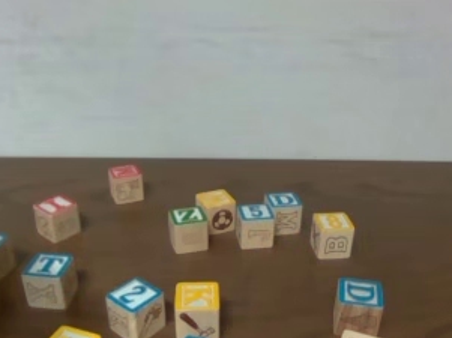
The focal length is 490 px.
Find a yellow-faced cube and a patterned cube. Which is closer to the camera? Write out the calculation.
Yellow-faced cube: pixel (331, 233), depth ≈ 42.7 cm
Patterned cube: pixel (134, 301), depth ≈ 33.4 cm
Comparison: 33.4 < 42.7
Answer: patterned cube
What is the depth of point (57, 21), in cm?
54.2
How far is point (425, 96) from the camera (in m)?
0.599
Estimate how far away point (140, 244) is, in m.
0.454
